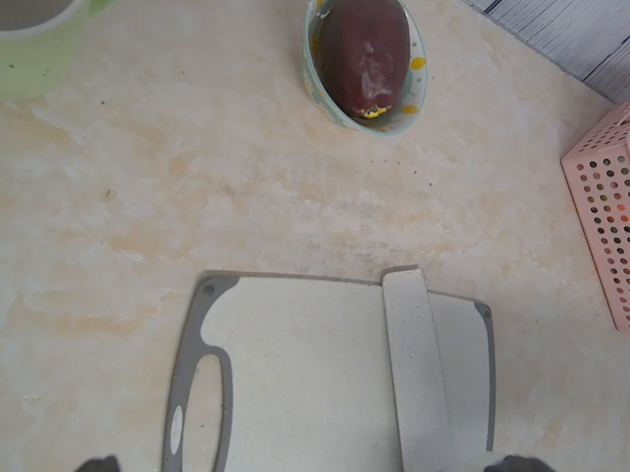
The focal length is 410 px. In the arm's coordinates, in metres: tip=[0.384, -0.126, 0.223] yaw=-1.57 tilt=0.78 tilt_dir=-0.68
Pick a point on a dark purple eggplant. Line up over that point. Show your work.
Dark purple eggplant: pixel (363, 44)
Spot straight below the gripper: (130, 343)
Offset right in the image ≈ 0.137 m
Offset up in the image ≈ 0.196 m
Image right, in the arm's axes = (cos(yaw), sin(yaw)) = (cos(-1.57), sin(-1.57)) = (0.001, -1.000)
Image up, in the arm's axes = (-sin(yaw), cos(yaw)) = (1.000, 0.001)
Move = offset right · image right + offset up · image up = 0.137 · (0.001, -1.000) + 0.196 · (1.000, 0.001) = (0.196, -0.137) m
Target = tip + move = (0.384, -0.126) + (0.196, -0.137) = (0.580, -0.263) m
Distance to move = √(0.196² + (-0.137)²) = 0.239 m
Already lined up (within 0.02 m)? 0.239 ≥ 0.02, so no
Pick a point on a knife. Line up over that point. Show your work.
Knife: pixel (414, 357)
Spot straight below the gripper: (130, 343)
Offset right in the image ≈ 0.257 m
Offset up in the image ≈ -0.031 m
Image right, in the arm's axes = (cos(yaw), sin(yaw)) = (cos(-1.57), sin(-1.57)) = (0.001, -1.000)
Image up, in the arm's axes = (-sin(yaw), cos(yaw)) = (1.000, 0.001)
Move = offset right · image right + offset up · image up = 0.257 · (0.001, -1.000) + (-0.031) · (1.000, 0.001) = (-0.031, -0.257) m
Target = tip + move = (0.384, -0.126) + (-0.031, -0.257) = (0.353, -0.383) m
Distance to move = √((-0.031)² + (-0.257)²) = 0.259 m
Already lined up (within 0.02 m)? 0.259 ≥ 0.02, so no
